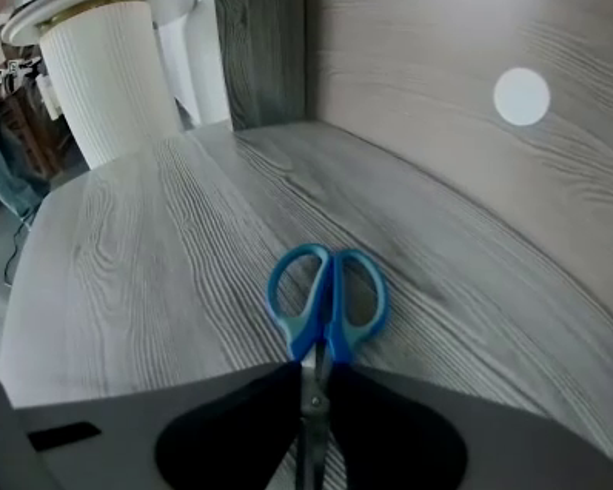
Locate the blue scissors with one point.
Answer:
[327,298]

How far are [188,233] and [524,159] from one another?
29.5 centimetres

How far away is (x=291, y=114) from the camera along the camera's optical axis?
362 mm

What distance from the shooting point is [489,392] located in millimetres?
91

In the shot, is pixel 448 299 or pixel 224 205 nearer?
pixel 448 299

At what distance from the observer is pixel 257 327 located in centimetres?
12.7

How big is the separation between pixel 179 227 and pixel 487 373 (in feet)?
0.804

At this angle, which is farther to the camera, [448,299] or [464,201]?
[464,201]

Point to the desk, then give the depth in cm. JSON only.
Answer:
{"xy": [122, 278], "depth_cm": 15.2}

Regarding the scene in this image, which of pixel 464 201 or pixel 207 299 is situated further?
pixel 464 201

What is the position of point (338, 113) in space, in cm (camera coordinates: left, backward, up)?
(-4.5, -32.0, 19.8)

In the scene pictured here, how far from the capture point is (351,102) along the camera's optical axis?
11.38 inches

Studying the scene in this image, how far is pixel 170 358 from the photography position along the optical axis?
4.47 inches

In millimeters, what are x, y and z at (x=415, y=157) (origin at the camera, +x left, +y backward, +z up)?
(-127, -250, 104)

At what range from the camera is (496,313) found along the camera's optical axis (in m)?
0.123

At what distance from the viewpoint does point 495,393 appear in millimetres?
90

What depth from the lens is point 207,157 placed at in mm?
276

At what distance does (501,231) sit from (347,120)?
0.818 ft

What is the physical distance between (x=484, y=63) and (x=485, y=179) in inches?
4.25
